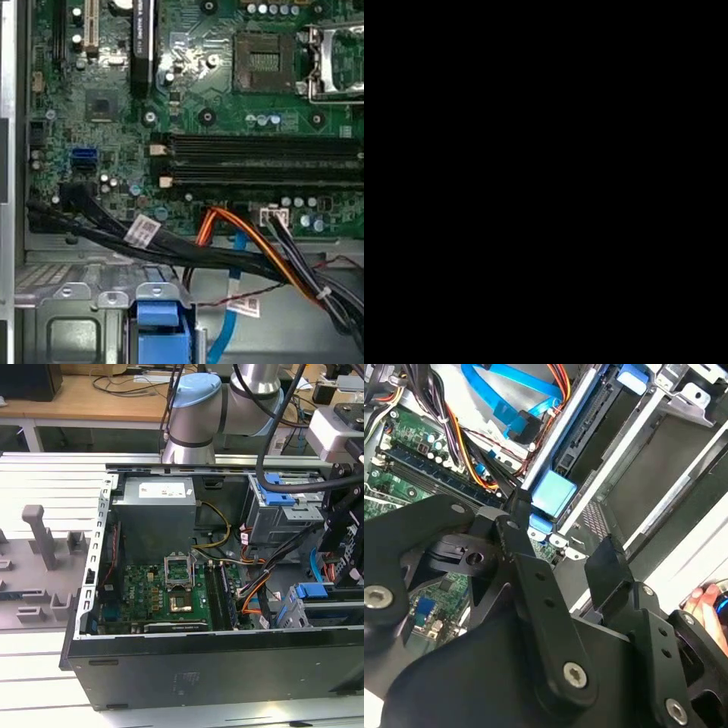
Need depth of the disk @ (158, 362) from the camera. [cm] 20.4
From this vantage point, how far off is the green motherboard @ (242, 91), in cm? 35.7
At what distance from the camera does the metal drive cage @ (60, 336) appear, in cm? 34.9
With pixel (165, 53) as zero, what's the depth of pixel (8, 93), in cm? -16.2
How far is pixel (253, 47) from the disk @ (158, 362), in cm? 23.3
